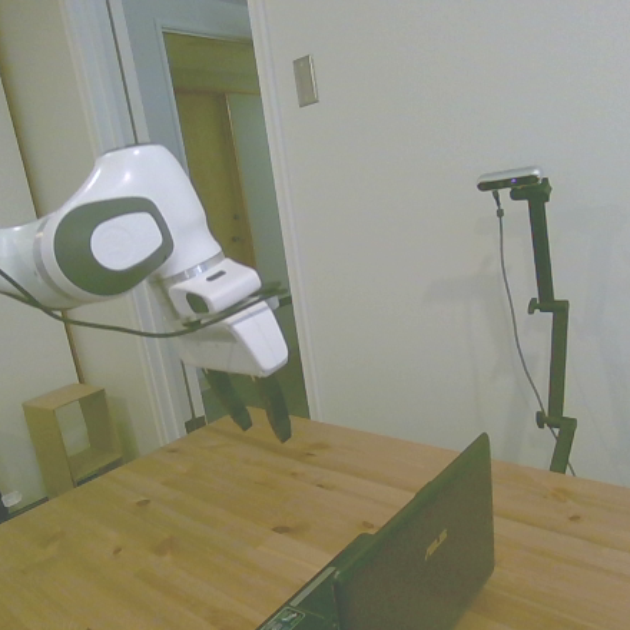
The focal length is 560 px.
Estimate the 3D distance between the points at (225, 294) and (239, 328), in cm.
3.7
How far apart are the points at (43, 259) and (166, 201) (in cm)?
12.7
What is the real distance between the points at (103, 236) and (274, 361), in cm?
19.9
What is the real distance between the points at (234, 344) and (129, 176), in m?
0.193
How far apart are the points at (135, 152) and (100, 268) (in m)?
0.128
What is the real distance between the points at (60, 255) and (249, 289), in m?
0.175
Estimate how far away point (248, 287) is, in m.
0.573
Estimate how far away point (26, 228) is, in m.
0.567
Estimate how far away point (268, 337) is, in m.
0.577
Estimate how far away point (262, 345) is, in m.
0.573
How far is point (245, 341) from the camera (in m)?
0.566
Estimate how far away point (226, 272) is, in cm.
59.3
